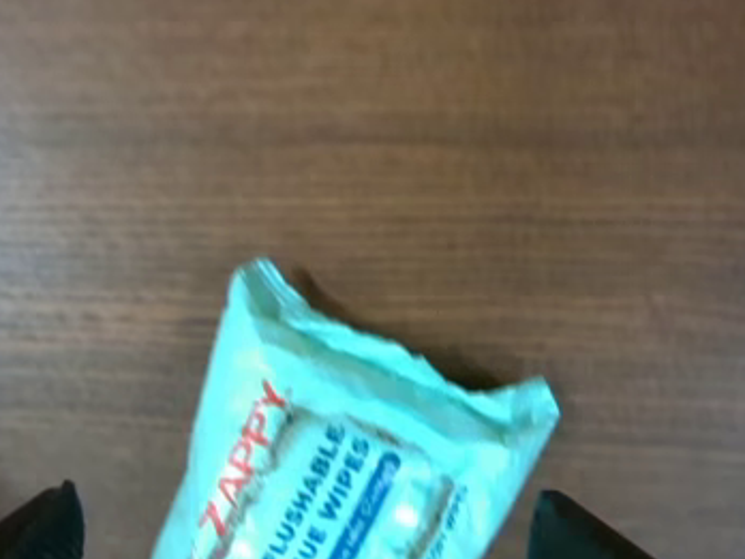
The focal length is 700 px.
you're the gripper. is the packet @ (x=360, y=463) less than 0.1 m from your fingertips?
Yes

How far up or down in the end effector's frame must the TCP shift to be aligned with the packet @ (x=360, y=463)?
Down by 0.025 m

